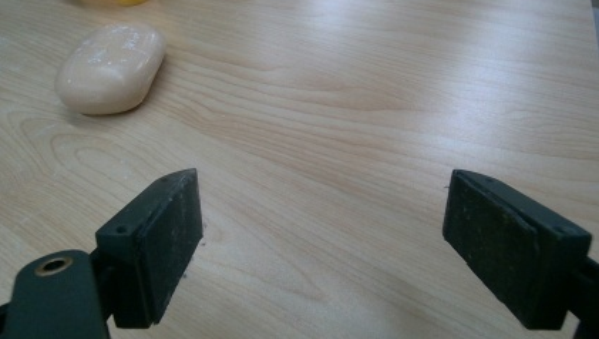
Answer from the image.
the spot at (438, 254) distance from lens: 12.7 centimeters.
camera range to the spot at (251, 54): 23.7 centimeters.
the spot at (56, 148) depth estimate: 17.0 centimeters.
